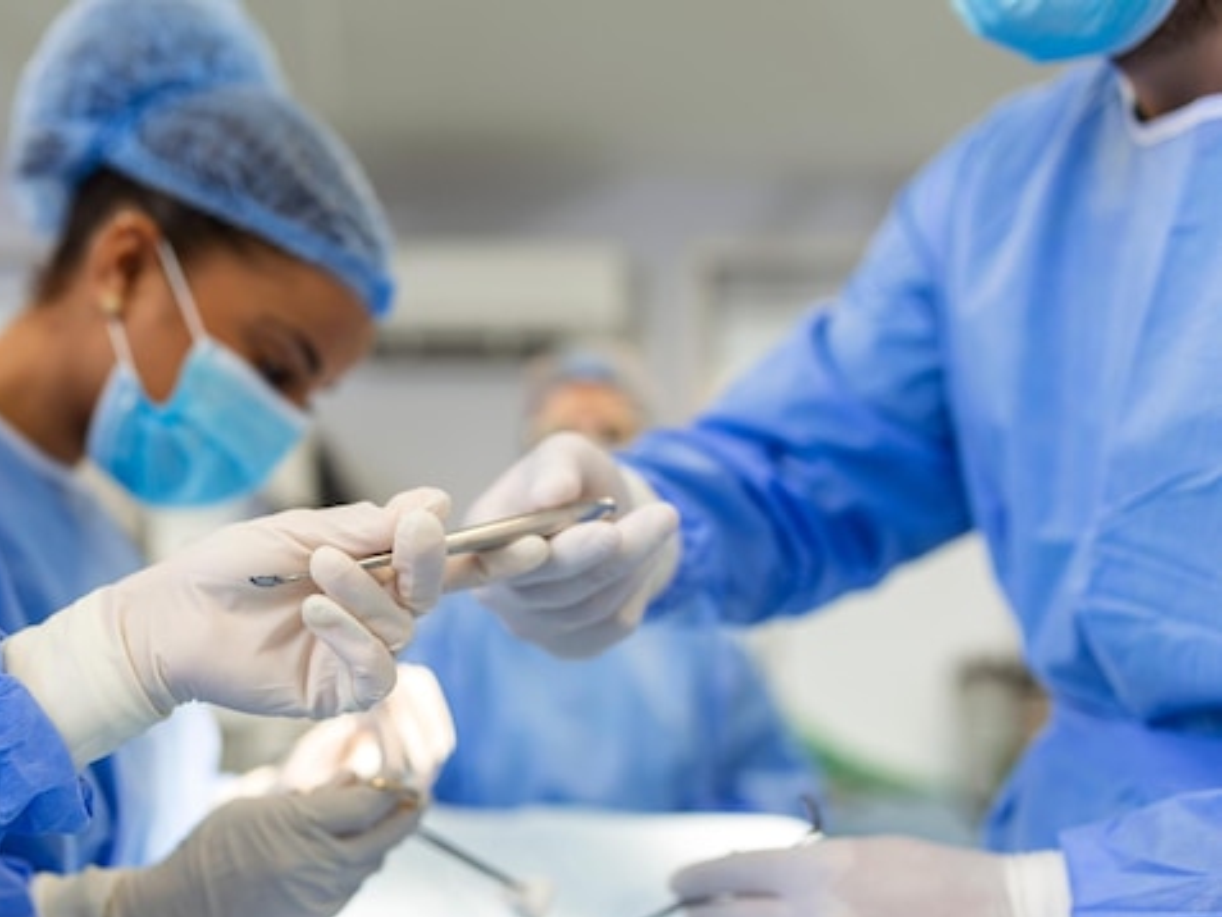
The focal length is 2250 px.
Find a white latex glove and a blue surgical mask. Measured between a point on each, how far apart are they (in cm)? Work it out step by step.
White latex glove: at (239, 623), depth ≈ 89.3 cm
Blue surgical mask: at (193, 418), depth ≈ 128.4 cm
Difference across the image ≈ 11.7 cm
Depth difference = 128.4 − 89.3 = 39.1 cm
Total distance = √(difference across the image² + depth difference²) = √(11.7² + 39.1²) = 40.8 cm
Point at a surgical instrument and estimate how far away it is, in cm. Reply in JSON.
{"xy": [485, 536], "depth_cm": 94.1}
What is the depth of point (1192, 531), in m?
0.975
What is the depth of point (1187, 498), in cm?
97.6
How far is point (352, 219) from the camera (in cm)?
129.4
